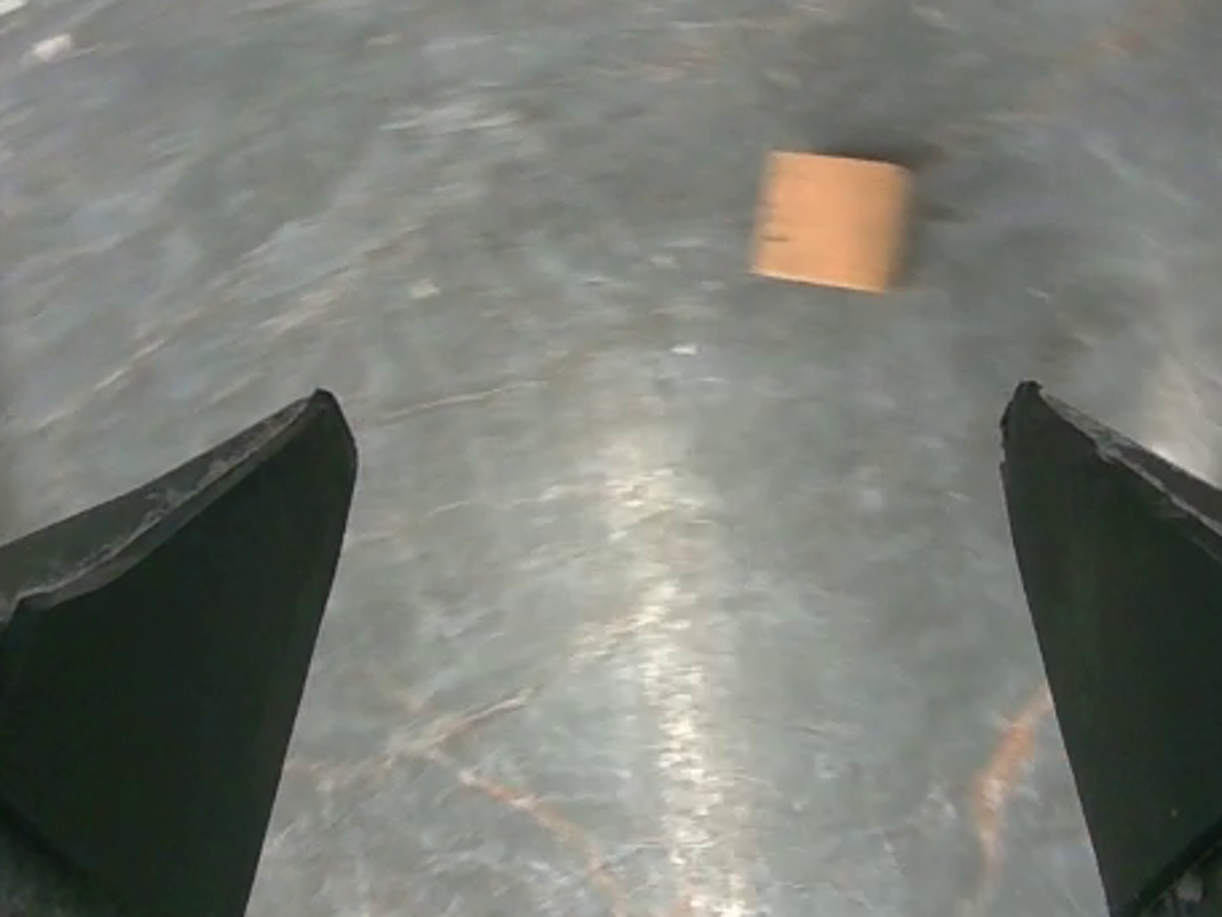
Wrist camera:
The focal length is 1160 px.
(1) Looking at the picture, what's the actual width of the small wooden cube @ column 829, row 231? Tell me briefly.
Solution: Roughly 0.033 metres.
